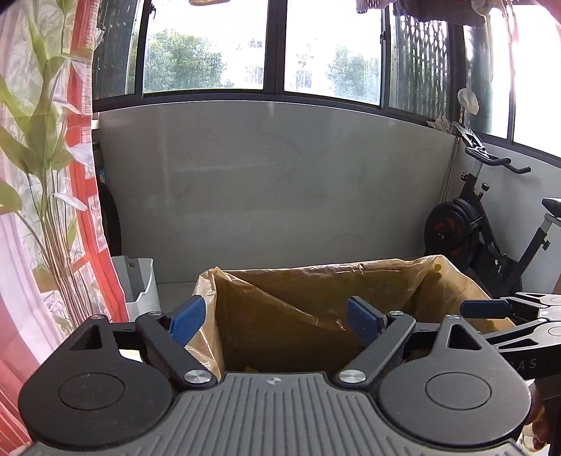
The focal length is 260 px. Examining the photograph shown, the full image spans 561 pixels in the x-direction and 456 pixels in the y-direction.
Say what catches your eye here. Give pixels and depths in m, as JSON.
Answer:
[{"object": "cardboard box", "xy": [456, 281], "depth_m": 0.260}, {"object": "grey marble wall panel", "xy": [263, 175], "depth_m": 1.330}, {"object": "yellowish plastic bag", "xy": [316, 281], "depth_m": 0.291}]

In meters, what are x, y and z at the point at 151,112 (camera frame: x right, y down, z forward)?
(-0.587, -0.600, 1.054)

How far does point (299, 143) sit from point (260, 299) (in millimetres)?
1175

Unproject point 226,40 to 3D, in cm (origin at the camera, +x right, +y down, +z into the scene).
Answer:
(-25.9, -105.6, 110.1)

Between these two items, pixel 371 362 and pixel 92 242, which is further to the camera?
pixel 92 242

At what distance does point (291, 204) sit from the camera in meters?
1.438

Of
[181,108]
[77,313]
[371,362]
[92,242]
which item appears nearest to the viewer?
[371,362]

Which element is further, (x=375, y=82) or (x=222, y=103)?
(x=375, y=82)

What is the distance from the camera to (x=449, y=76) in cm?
145.6

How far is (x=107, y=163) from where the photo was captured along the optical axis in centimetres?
107.8

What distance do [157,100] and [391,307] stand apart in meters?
1.341

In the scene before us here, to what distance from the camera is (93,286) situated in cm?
50.9

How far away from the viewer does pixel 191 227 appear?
1.346 m

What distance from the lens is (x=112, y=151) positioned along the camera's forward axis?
106.5 centimetres

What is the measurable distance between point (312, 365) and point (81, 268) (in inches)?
20.23

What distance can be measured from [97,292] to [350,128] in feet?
4.557

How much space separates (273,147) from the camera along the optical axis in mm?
1283

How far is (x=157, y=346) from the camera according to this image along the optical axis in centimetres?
7.3
